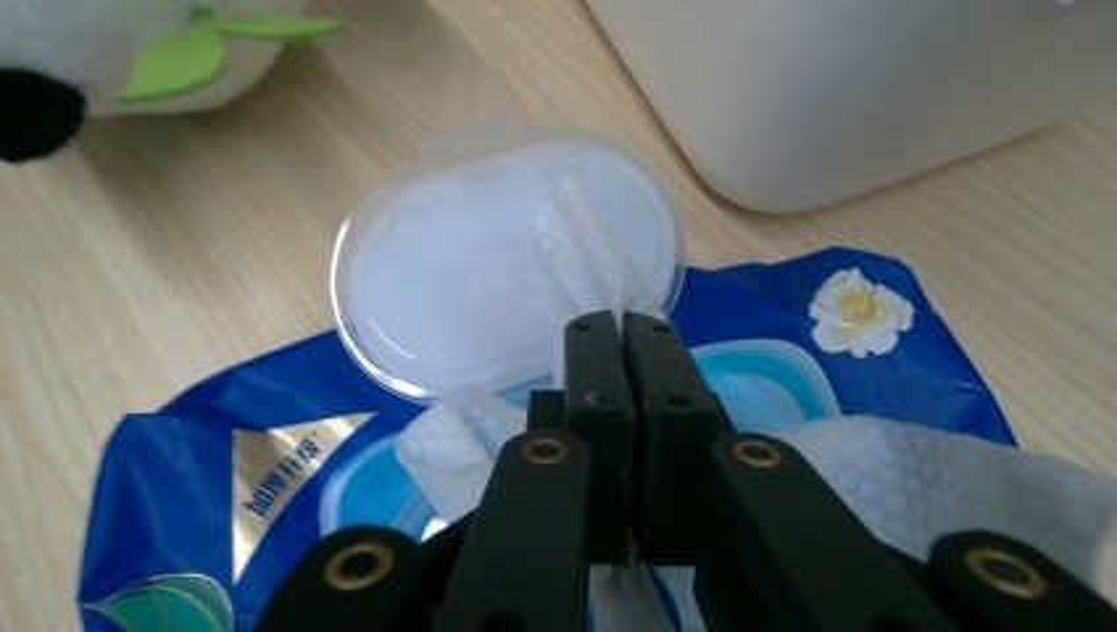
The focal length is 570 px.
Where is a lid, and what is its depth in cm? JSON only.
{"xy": [449, 301], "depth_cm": 14.0}
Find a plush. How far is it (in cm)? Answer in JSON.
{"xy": [104, 59], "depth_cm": 13.8}
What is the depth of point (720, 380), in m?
0.130
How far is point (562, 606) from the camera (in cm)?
4.8
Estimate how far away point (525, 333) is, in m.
0.139
